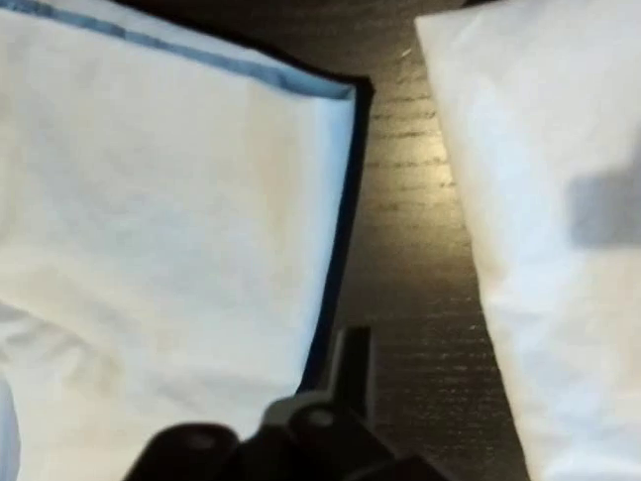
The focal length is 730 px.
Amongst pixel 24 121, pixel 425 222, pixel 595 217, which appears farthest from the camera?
pixel 24 121

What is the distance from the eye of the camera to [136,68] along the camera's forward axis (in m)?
0.269

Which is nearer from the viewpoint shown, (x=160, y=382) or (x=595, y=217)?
(x=595, y=217)

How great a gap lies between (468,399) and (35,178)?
0.619ft

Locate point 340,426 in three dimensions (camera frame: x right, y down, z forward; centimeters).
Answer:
(0.3, 3.0, 11.7)

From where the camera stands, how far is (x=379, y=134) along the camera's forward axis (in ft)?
0.802

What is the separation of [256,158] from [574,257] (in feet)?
0.369

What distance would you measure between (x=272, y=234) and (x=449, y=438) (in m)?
0.101

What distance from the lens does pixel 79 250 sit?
0.300 m

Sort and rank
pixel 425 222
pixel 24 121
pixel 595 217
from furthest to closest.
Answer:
1. pixel 24 121
2. pixel 425 222
3. pixel 595 217

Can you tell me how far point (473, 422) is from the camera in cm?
26.1

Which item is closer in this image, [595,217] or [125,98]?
[595,217]

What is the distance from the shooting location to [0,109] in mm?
300

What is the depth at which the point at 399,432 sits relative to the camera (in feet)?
0.920

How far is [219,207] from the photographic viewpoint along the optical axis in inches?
10.55

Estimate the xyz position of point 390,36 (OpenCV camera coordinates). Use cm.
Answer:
(2.3, -6.5, 23.2)

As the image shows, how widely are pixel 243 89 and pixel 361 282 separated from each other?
7.9cm

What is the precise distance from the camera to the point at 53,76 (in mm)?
285

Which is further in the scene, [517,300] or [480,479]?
[480,479]

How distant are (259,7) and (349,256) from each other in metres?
0.091

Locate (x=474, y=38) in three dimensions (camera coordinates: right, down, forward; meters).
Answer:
(0.043, -0.056, 0.201)

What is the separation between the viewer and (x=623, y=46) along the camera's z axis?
188mm

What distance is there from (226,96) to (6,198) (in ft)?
0.379
